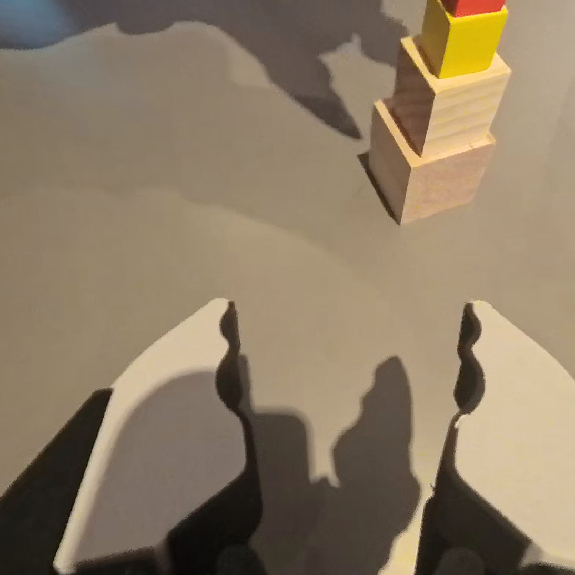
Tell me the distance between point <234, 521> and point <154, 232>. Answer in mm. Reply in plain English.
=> As the crow flies, point <234, 521> to point <154, 232> is 239 millimeters.
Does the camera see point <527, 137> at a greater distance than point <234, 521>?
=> Yes.
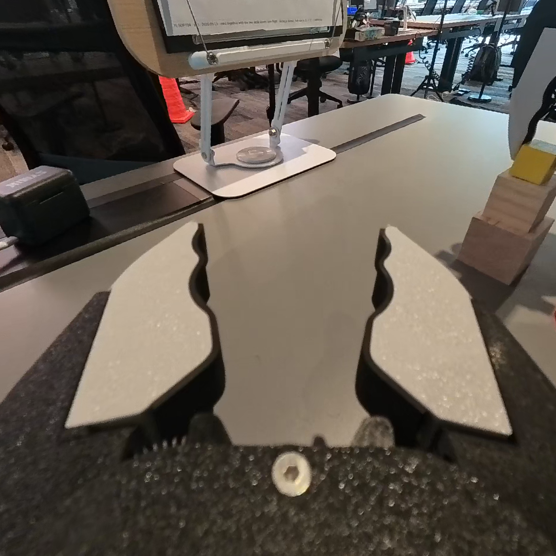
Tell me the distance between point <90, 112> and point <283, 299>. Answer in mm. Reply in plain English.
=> As the crow flies, point <90, 112> to point <283, 299> is 748 millimeters.
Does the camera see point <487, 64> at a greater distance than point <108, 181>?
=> Yes.
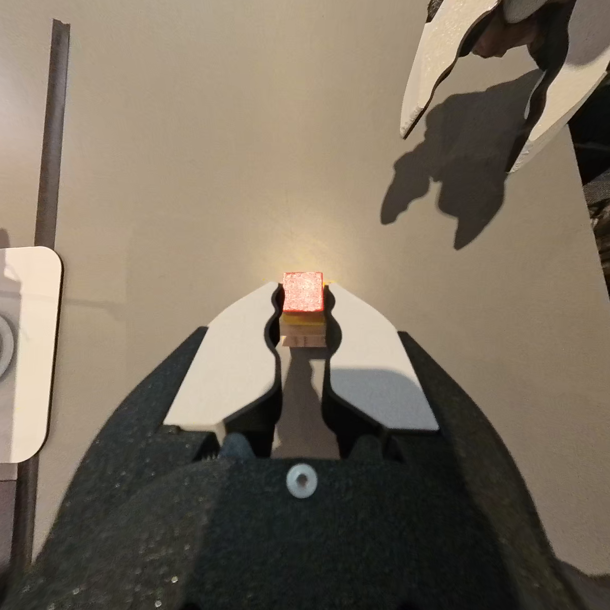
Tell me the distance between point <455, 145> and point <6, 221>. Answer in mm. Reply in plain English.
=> As the crow flies, point <455, 145> to point <6, 221> is 520 millimeters.
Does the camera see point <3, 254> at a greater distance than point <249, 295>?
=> Yes.
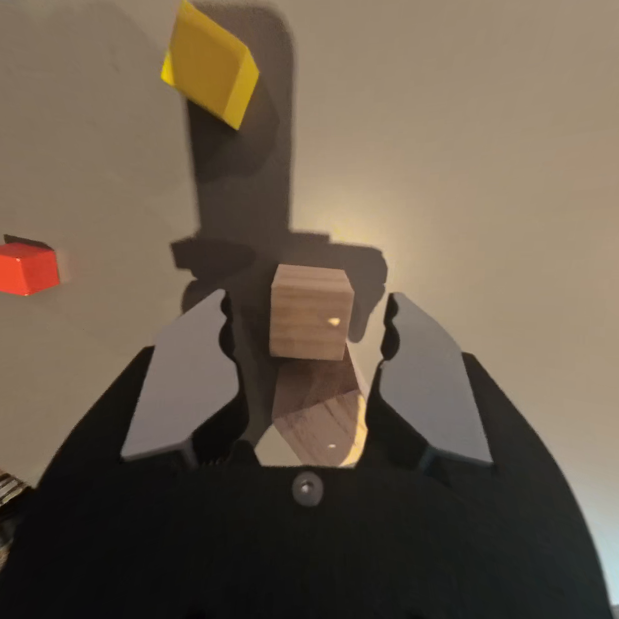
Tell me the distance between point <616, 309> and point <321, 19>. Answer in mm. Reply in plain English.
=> As the crow flies, point <616, 309> to point <321, 19> is 238 millimeters.
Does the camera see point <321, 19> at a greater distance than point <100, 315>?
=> No.
